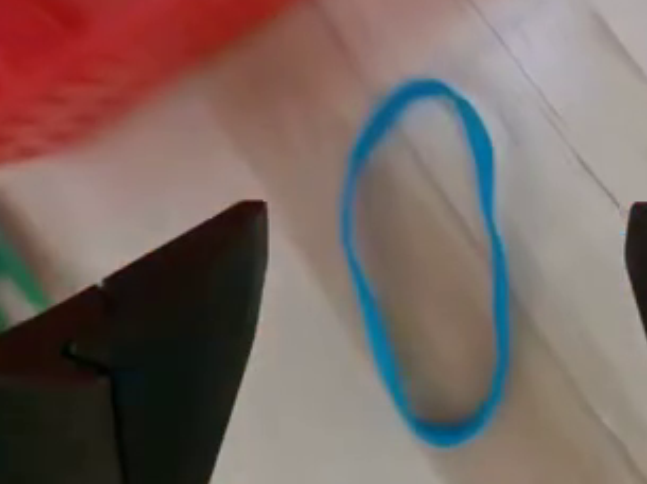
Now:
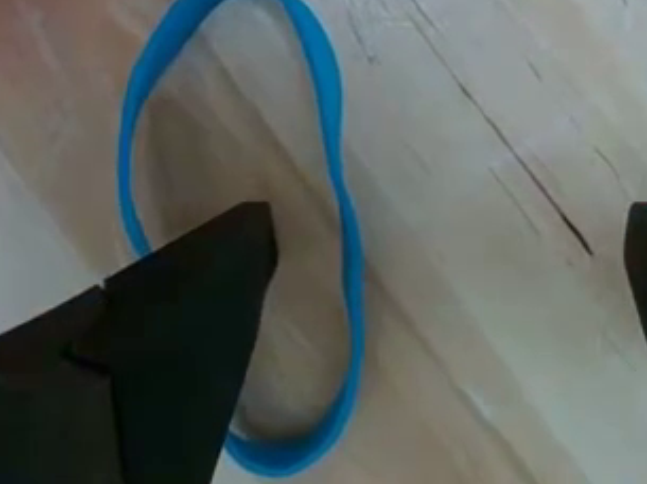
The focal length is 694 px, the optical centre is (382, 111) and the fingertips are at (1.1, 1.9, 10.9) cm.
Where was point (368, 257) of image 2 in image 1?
[514, 291]
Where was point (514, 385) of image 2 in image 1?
[626, 399]
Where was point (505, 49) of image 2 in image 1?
[615, 134]
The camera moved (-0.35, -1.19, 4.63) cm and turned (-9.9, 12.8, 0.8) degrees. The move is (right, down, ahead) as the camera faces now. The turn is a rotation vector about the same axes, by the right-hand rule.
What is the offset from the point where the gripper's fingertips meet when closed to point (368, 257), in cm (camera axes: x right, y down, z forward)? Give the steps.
Same point in image 1: (514, 291)
Lens distortion: small
Without the rotation = (514, 291) rotated by (9.9, -12.8, -0.8) degrees = (357, 164)
Shift in y = 164 − 257 = -93 px
Pixels from centre = 164 − 111 = 53 px
Depth = (focal length × move down − pixels from centre × move ahead) / shift = (694 × (-1.19) − 53 × 4.63) / (-93) = (-825.86 − 245.39) / (-93) = -1071.25 / (-93) = 11.5 cm
Right of the camera = (x − centre x) × depth / focal length = (368 − 382) × 11.5 / 694 = -0.2 cm
Down from the camera = (y − centre y) × depth / focal length = (257 − 111) × 11.5 / 694 = 2.4 cm
Offset = (right, down, depth) − fingertips = (-0.2, 2.4, 11.5) − (1.1, 1.9, 10.9) = (-1.3, 0.5, 0.6) cm
Would closing now pinch that exact spot? yes
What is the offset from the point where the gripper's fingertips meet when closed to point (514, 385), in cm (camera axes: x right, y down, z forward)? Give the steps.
Same point in image 1: (626, 399)
Lens distortion: small
Without the rotation = (626, 399) rotated by (9.9, -12.8, -0.8) degrees = (456, 254)
Shift in y = 254 − 385 = -131 px
Pixels from centre = 254 − 111 = 143 px
Depth = (focal length × move down − pixels from centre × move ahead) / shift = (694 × (-1.19) − 143 × 4.63) / (-131) = (-825.86 − 662.09) / (-131) = -1487.95 / (-131) = 11.4 cm
Right of the camera = (x − centre x) × depth / focal length = (514 − 382) × 11.4 / 694 = 2.2 cm
Down from the camera = (y − centre y) × depth / focal length = (385 − 111) × 11.4 / 694 = 4.5 cm
Offset = (right, down, depth) − fingertips = (2.2, 4.5, 11.4) − (1.1, 1.9, 10.9) = (1.1, 2.6, 0.5) cm
Would closing now pinch that exact spot? no
